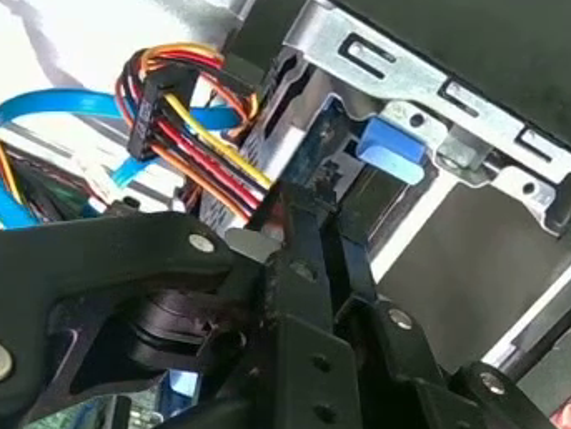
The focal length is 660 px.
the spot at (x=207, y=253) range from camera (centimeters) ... 10.8
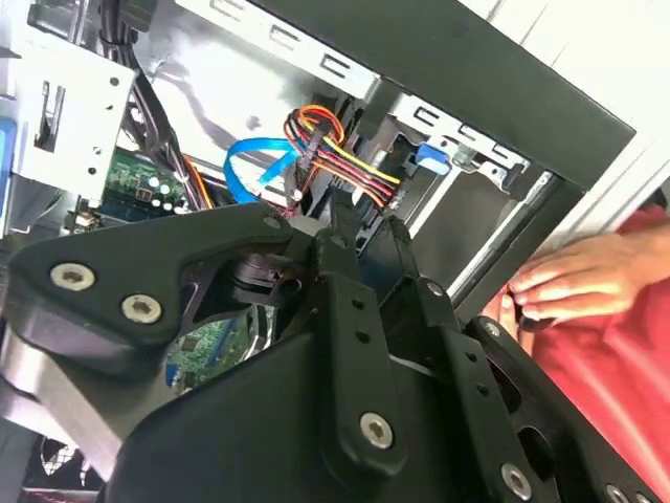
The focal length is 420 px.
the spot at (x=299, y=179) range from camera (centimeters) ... 30.3
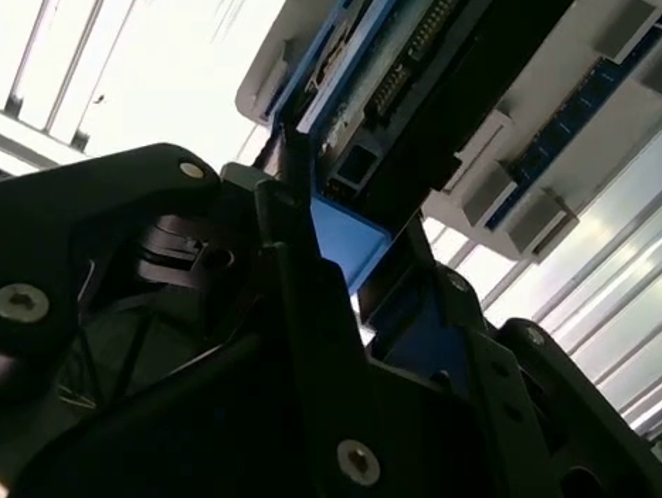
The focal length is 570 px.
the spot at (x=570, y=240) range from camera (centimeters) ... 36.8
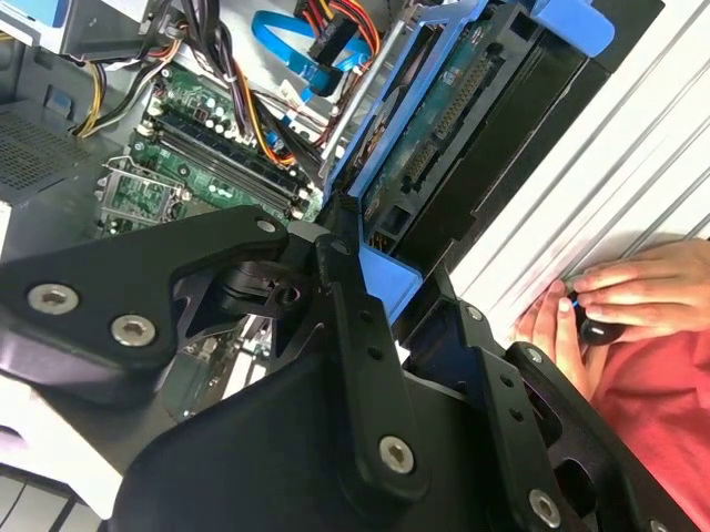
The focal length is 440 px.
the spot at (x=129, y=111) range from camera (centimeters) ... 39.2
